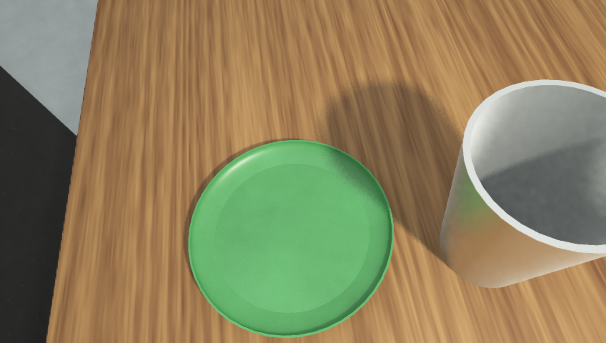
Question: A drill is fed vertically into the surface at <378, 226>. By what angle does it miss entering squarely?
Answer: 22°.

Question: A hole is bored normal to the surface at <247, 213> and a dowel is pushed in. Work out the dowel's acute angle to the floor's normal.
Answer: 0°.

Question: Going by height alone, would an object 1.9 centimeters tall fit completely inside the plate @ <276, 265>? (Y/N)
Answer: N.

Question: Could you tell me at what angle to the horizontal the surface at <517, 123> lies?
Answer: 84°.

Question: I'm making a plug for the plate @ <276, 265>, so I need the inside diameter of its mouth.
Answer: 13.6 centimeters.

